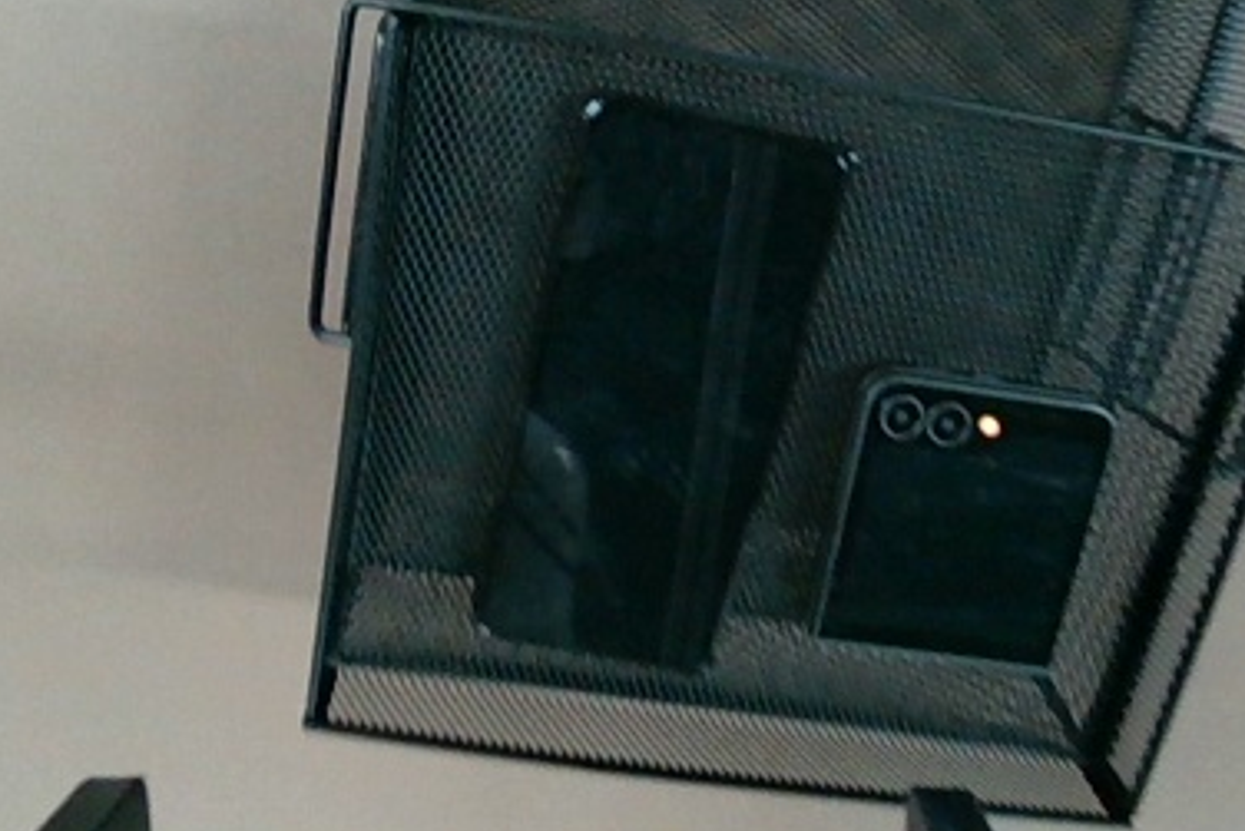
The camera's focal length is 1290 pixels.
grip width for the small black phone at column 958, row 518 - 6.8 cm.
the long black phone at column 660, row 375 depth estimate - 34.5 cm.
